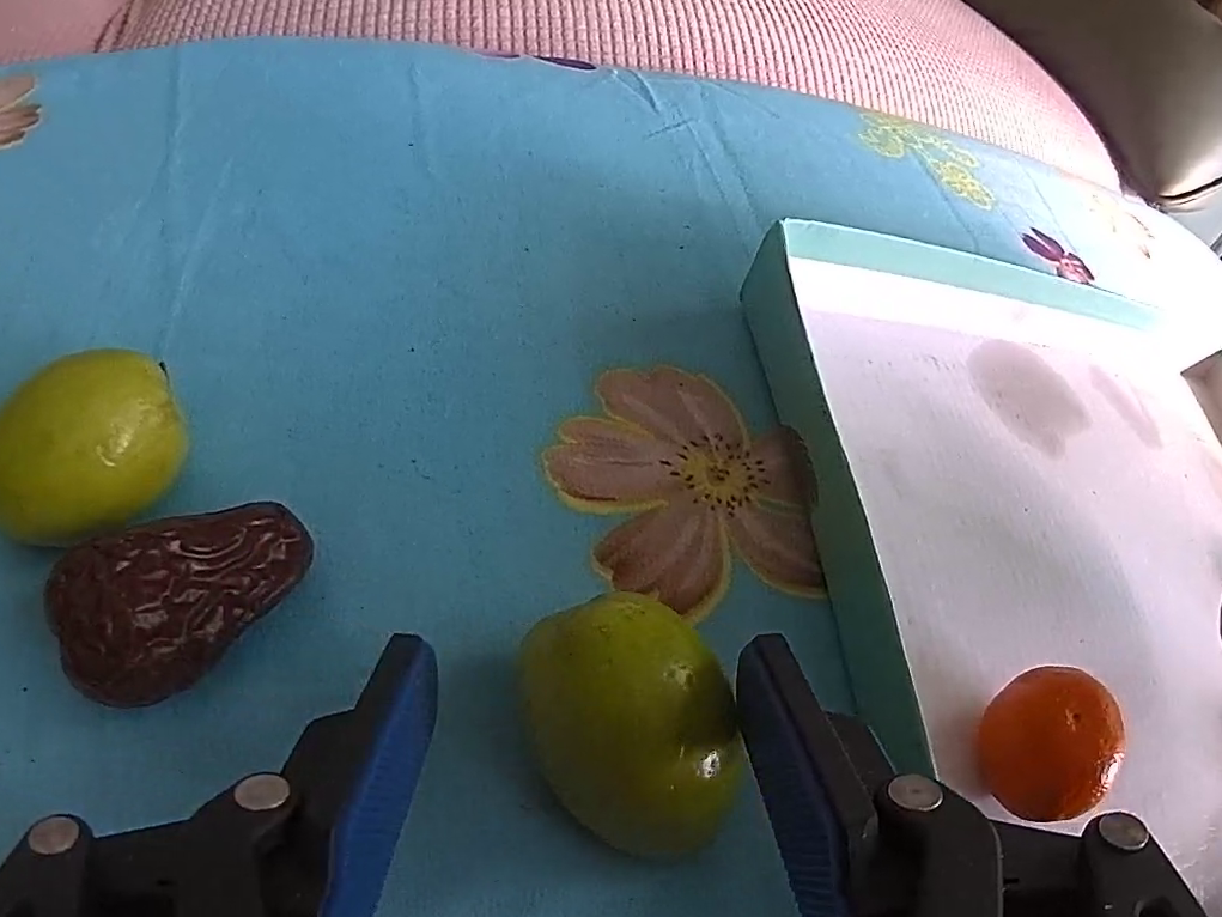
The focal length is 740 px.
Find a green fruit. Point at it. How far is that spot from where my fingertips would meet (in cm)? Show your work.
Where the fingertips would meet: pixel (577, 650), depth: about 13.1 cm
Green fruit: pixel (622, 692), depth: about 10.4 cm
Forward = object depth - fingertip depth = 10.4 - 13.1 = -2.7 cm
Right of the fingertips: about 0.7 cm
Down from the fingertips: about -0.1 cm
Total distance = sqrt(forward^2 + right^2 + down^2) = sqrt((-2.7)^2 + 0.7^2 + (-0.1)^2) = 2.8 cm
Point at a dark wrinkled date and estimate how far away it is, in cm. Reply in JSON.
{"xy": [150, 606], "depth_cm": 10.8}
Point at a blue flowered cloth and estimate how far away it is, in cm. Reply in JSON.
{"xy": [436, 298], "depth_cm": 19.0}
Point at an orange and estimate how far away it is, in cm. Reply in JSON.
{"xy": [1055, 724], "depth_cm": 12.4}
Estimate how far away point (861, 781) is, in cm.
7.8
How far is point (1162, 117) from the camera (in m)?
0.431
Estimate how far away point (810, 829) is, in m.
0.077
